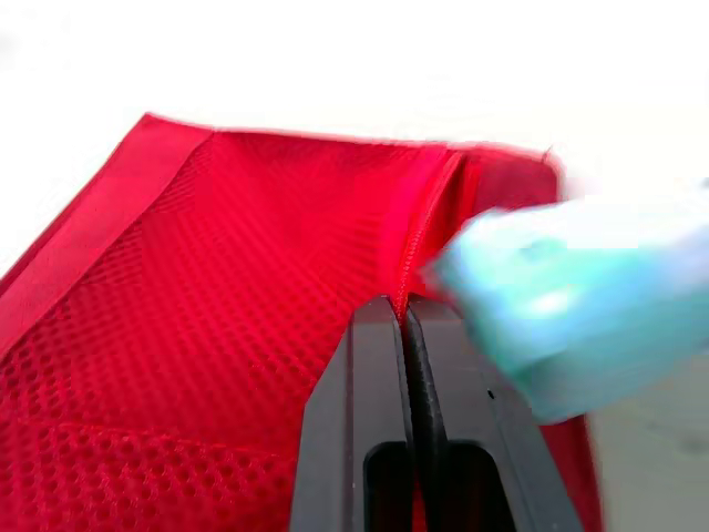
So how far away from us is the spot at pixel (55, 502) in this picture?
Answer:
9.6 cm
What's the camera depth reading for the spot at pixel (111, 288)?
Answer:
13.5 cm
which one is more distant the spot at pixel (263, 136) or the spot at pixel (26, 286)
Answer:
The spot at pixel (263, 136)
